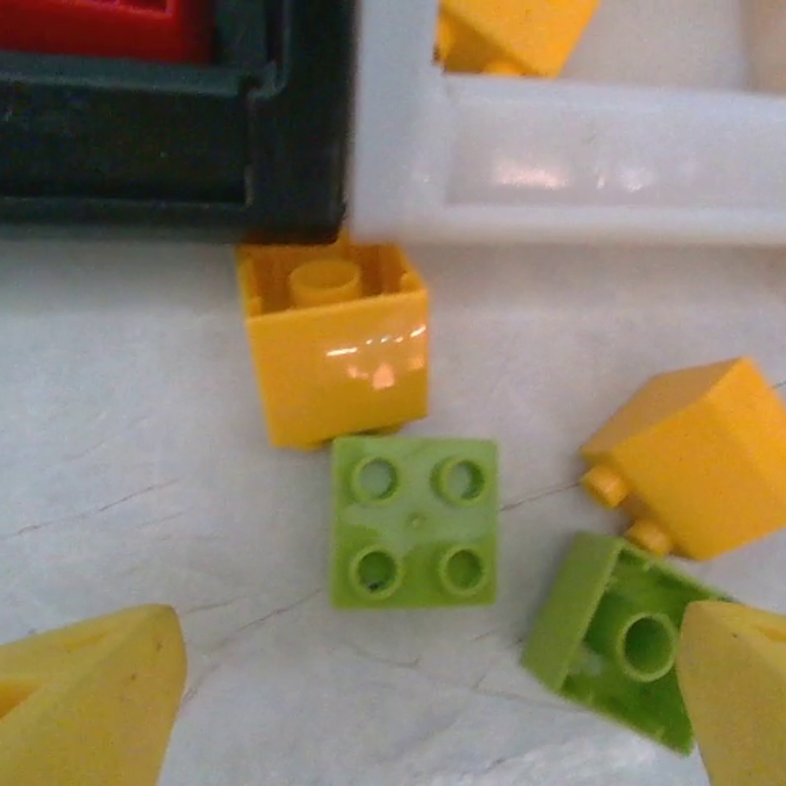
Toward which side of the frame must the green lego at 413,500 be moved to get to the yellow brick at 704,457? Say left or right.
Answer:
right
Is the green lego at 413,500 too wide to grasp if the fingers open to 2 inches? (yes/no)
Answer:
no
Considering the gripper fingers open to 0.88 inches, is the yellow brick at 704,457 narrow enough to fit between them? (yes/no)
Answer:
no
